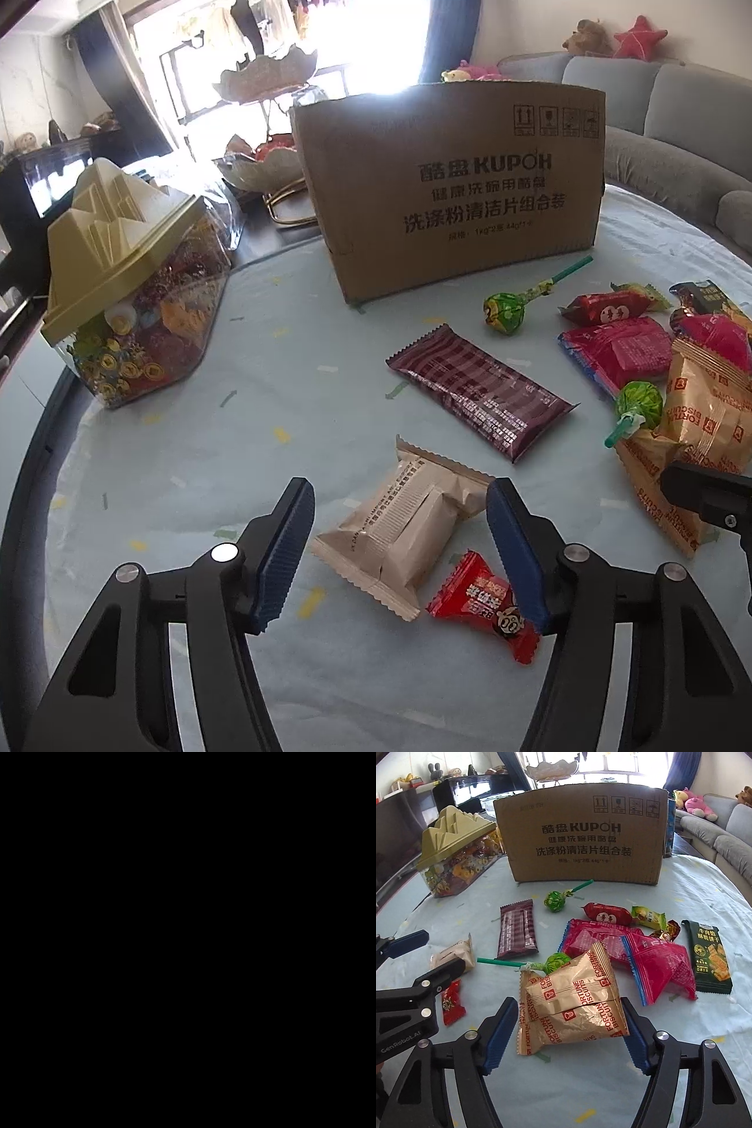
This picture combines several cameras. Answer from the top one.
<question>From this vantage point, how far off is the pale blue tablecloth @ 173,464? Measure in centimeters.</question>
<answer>18.8</answer>
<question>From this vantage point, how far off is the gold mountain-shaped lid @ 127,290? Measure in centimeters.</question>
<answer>18.6</answer>
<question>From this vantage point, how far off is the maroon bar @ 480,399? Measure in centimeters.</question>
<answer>16.6</answer>
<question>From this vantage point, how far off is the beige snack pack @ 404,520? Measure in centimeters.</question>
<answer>11.2</answer>
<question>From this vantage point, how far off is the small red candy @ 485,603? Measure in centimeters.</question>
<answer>9.7</answer>
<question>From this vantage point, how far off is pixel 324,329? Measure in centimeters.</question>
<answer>24.7</answer>
